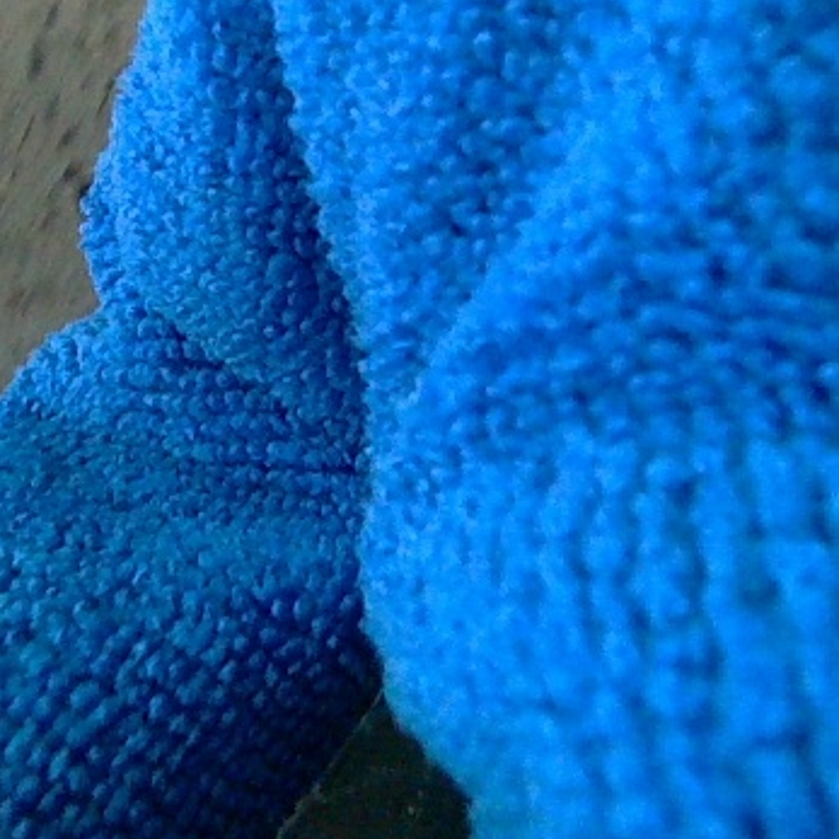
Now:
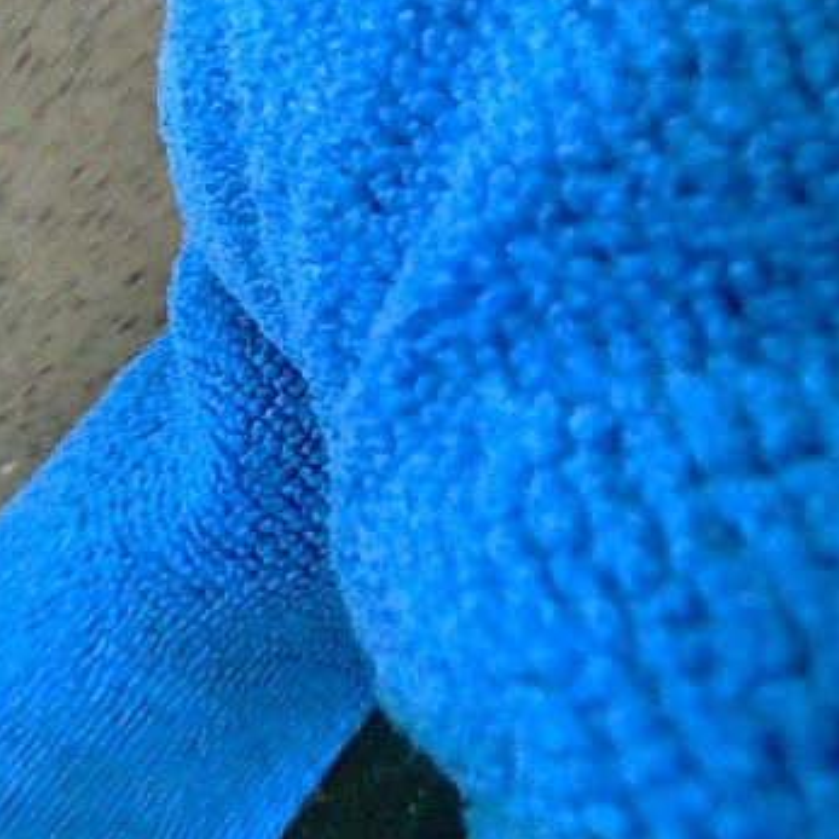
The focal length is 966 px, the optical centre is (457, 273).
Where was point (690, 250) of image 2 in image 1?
moved
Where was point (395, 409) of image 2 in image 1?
moved
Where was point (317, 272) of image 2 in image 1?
moved
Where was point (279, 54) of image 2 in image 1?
moved
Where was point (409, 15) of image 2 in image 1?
moved
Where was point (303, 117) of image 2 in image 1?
moved
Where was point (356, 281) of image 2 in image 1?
moved
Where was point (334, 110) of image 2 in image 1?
moved
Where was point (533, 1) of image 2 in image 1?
moved
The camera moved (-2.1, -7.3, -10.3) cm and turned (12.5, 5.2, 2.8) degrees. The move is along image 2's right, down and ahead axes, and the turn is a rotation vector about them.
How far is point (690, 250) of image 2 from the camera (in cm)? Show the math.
In image 1: it moved, so can't triangulate
Estimated depth ≈ 5.7 cm
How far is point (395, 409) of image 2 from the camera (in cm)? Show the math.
In image 1: it moved, so can't triangulate
Estimated depth ≈ 6.2 cm
